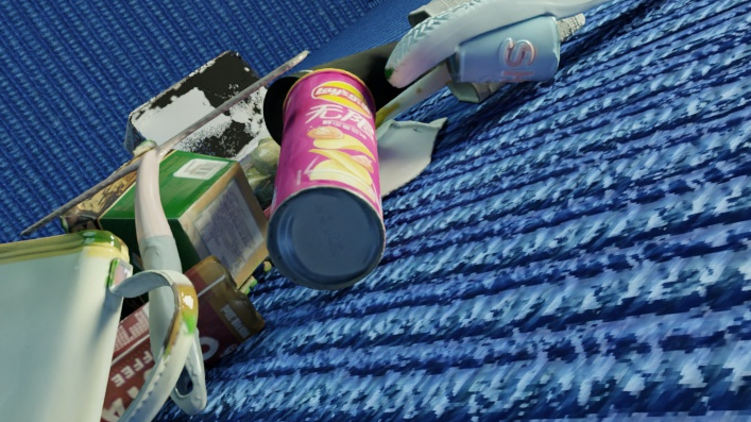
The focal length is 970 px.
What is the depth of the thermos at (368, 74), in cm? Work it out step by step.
Edge pixels: (267, 130), (404, 88)
True span across the view ≈ 13.2 cm
Span in the image = √((404 − 267)² + (130 − 88)²) = 143 px
Distance from the camera = focal length × true span / span in the image = 970 × 13.2 / 143 = 89.5 cm
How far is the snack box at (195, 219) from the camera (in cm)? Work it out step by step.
Edge pixels: (63, 217), (267, 254)
True span across the view ≈ 15.8 cm
Span in the image = √((267 − 63)² + (254 − 217)²) = 207 px
Distance from the camera = focal length × true span / span in the image = 970 × 15.8 / 207 = 74.0 cm
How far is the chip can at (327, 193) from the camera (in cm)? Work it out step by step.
Edge pixels: (327, 69), (327, 289)
True span across the view ≈ 14.7 cm
Span in the image = 289 − 69 = 220 px
Distance from the camera = focal length × true span / span in the image = 970 × 14.7 / 220 = 64.8 cm
